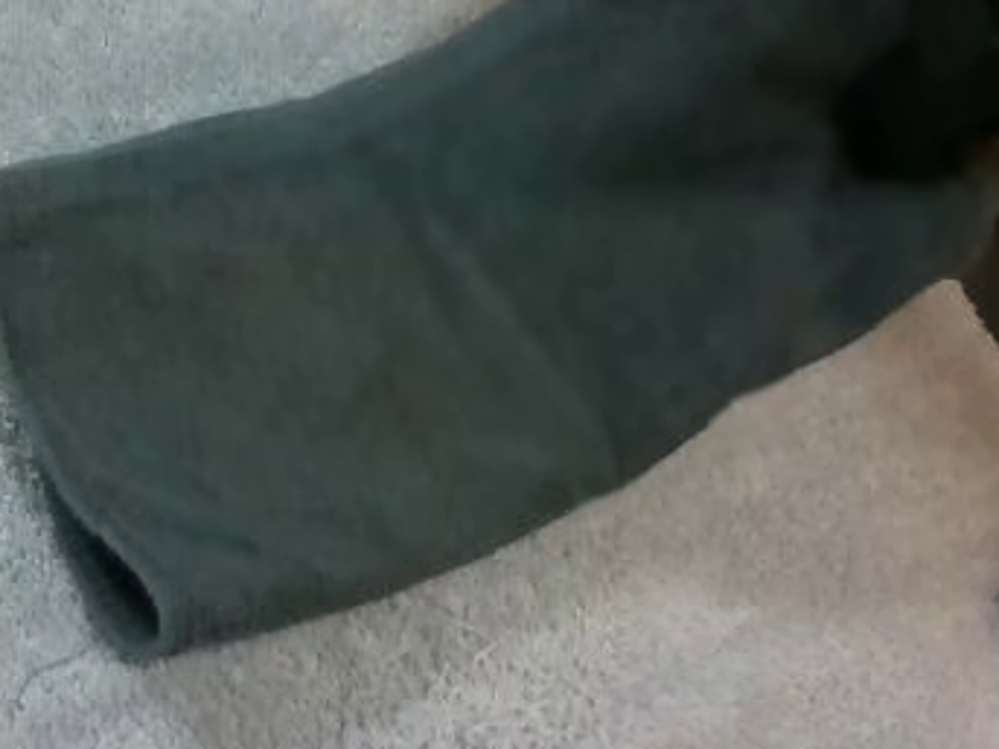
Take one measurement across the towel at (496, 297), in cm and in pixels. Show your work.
Physical size ≈ 12.3 cm
Opposite edges: (395, 65), (584, 498)
Size in the image = √((584 - 395)² + (498 - 65)²) = 472 px
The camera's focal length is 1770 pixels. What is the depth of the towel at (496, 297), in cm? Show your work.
Depth = focal length × physical size / size in the image = 1770 × 12.3 / 472 = 46.1 cm
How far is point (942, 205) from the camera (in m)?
0.494
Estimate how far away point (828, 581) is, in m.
0.499
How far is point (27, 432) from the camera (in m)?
0.367
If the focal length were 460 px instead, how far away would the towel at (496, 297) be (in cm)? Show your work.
Depth = focal length × physical size / size in the image = 460 × 12.3 / 472 = 12.0 cm
